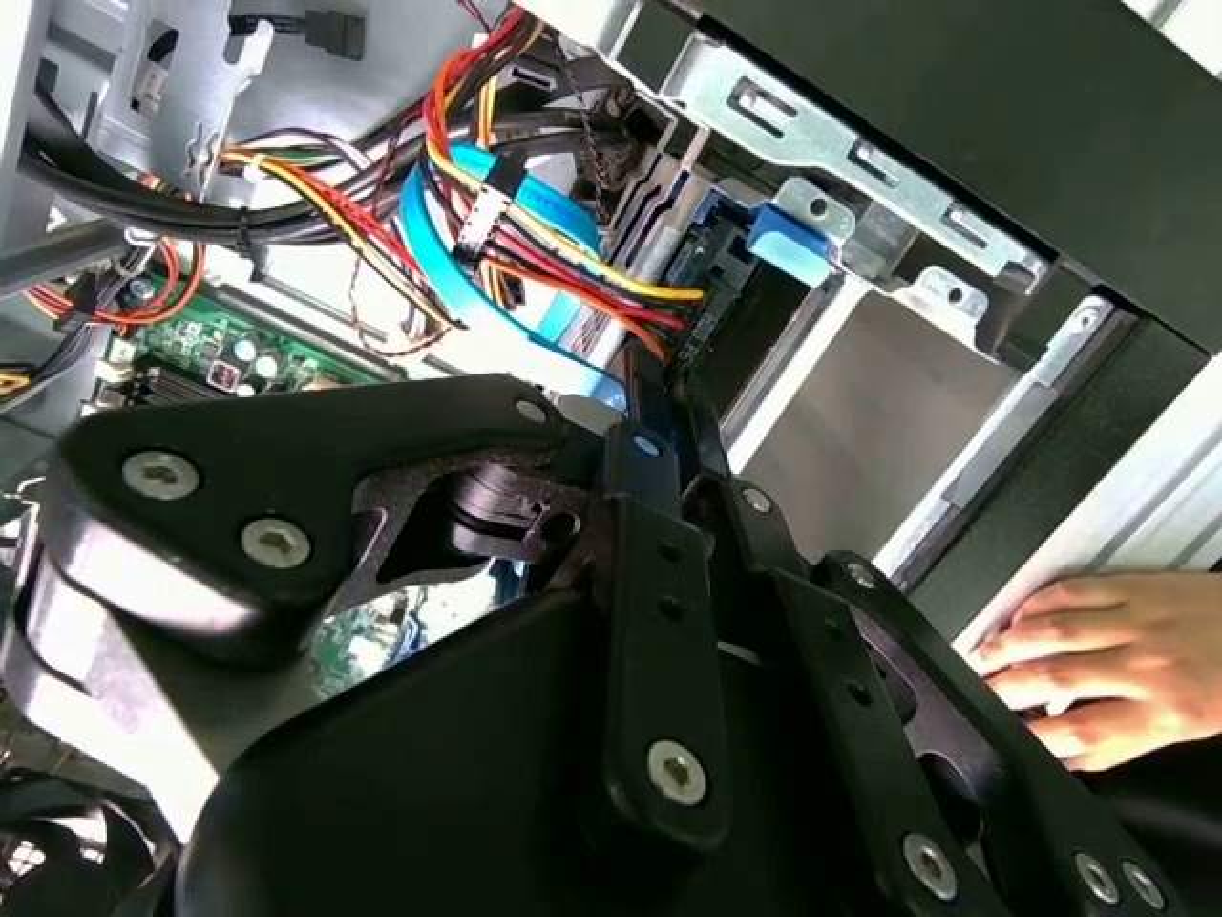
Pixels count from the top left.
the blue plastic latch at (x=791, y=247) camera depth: 14.7cm
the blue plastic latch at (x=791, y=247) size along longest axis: 1.8cm
